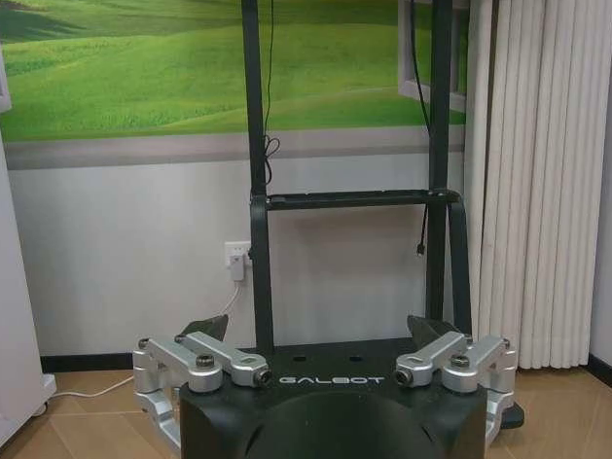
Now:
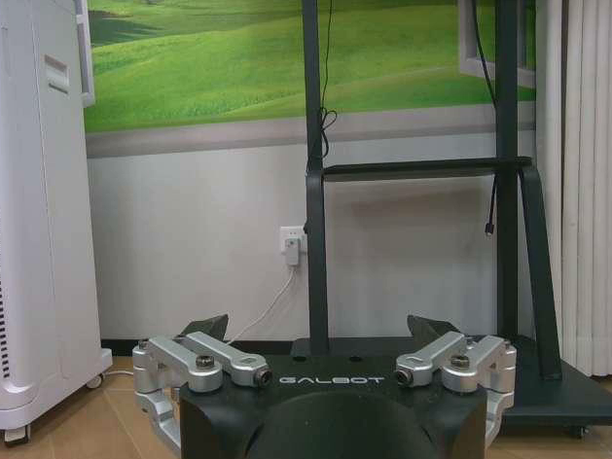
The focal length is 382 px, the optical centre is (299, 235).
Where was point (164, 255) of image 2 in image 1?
[105, 271]
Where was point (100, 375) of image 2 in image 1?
[45, 402]
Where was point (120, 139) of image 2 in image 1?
[45, 150]
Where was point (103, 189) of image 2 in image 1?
[30, 203]
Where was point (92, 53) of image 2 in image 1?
[3, 51]
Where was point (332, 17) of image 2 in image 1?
[274, 29]
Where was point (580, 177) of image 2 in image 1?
[498, 204]
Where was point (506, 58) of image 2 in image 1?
[440, 90]
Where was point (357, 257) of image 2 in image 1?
[300, 270]
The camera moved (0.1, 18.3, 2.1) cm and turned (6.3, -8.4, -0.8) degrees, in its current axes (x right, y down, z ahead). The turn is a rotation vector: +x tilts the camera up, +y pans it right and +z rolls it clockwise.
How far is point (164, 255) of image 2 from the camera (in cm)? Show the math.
In image 1: (105, 271)
Lens distortion: small
Corrected for the turn = (105, 271) rotated by (-6.3, 8.4, 0.8) degrees = (168, 308)
Shift in y = 308 - 255 = 53 px
Pixels from centre = 308 - 235 = 73 px
Depth = (focal length · move down - pixels from centre · move ahead) / shift = (382 · 18.3 - 73 · 2.1) / 53 = (6990.6 - 153.3) / 53 = 6837.3 / 53 = 129.0 cm
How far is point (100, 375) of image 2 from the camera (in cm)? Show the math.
In image 1: (45, 402)
Lens distortion: small
Corrected for the turn = (45, 402) rotated by (-6.3, 8.4, 0.8) degrees = (106, 435)
Shift in y = 435 - 375 = 60 px
Pixels from centre = 435 - 235 = 200 px
Depth = (focal length · move down - pixels from centre · move ahead) / shift = (382 · 18.3 - 200 · 2.1) / 60 = (6990.6 - 420) / 60 = 6570.6 / 60 = 109.5 cm
